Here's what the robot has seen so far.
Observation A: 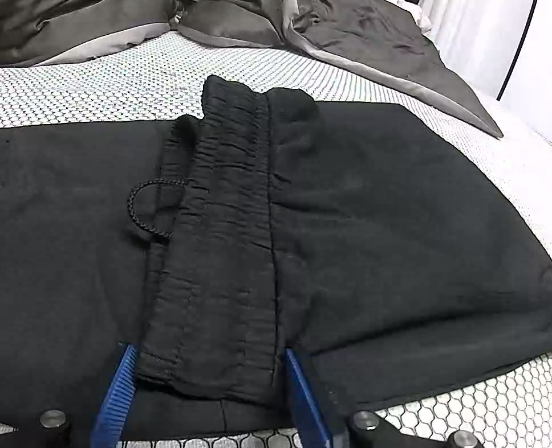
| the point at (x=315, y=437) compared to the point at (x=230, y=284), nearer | the point at (x=315, y=437) |
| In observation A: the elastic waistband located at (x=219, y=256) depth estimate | 14.7 centimeters |
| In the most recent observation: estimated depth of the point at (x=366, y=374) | 13.3 centimeters |
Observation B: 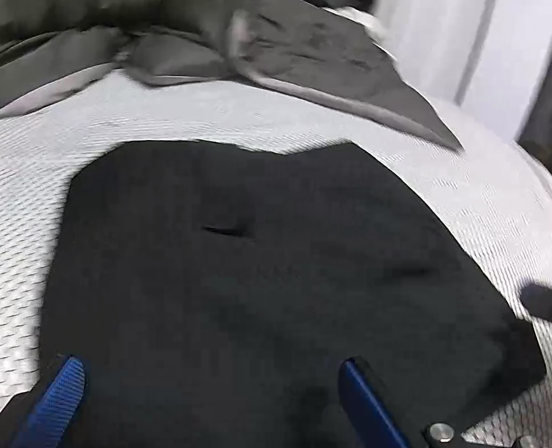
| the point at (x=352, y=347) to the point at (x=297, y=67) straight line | 61.1 centimeters |
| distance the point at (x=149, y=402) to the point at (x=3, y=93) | 49.6 centimeters |
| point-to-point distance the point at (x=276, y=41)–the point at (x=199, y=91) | 27.1 centimeters |
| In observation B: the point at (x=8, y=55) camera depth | 36.7 centimeters |
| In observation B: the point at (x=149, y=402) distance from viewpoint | 10.3 centimeters |
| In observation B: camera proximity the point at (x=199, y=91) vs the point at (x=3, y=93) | the point at (x=3, y=93) |
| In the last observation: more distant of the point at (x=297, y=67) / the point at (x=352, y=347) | the point at (x=297, y=67) |
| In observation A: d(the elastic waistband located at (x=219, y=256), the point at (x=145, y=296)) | 3.5 centimeters |
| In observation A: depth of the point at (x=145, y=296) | 13.6 centimeters |
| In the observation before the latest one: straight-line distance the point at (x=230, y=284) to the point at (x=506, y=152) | 64.5 centimeters |
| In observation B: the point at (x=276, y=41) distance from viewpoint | 70.1 centimeters |
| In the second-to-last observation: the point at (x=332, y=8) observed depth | 73.1 centimeters |
